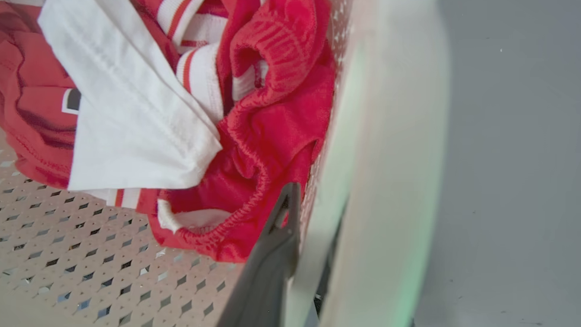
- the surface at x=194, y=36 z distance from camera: 19 cm
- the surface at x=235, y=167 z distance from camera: 18 cm
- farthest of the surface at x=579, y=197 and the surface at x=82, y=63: the surface at x=579, y=197
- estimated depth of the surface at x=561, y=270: 41 cm
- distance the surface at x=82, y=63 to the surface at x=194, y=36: 6 cm
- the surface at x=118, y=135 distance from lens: 18 cm
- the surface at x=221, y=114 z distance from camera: 18 cm
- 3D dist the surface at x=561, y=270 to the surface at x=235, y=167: 53 cm
